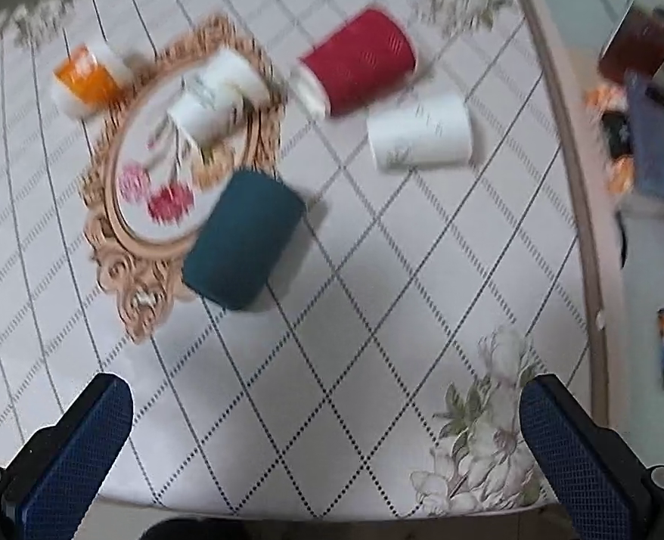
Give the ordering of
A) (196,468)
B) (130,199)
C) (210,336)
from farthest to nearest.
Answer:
(130,199) > (210,336) > (196,468)

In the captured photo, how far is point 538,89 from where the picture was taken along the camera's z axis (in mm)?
469

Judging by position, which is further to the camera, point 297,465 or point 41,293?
point 41,293

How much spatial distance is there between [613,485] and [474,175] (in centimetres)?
39.6

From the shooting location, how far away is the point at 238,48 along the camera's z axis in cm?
49.5

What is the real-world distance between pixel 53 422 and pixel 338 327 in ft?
0.903

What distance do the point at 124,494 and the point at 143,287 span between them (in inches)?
7.33

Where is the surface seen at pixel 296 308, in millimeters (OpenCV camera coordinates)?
(-30, 32, 390)

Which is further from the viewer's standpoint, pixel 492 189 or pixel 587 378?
pixel 492 189

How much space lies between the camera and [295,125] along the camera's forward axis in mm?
453

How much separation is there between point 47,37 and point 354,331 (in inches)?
23.64

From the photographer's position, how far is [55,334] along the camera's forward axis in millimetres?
383

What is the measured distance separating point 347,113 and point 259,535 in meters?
0.893

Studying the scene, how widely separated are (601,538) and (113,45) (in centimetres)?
65.2

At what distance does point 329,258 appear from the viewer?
0.404 meters

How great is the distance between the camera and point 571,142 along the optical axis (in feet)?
1.453

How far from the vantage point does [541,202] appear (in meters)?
0.419

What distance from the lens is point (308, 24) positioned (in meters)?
0.506

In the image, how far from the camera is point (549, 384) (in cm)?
10.0

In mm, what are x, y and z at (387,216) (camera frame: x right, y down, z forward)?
(50, -48, 417)

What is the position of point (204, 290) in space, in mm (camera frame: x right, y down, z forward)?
(-95, 16, 342)

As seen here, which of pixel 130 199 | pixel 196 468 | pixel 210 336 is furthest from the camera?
pixel 130 199

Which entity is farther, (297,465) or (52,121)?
(52,121)
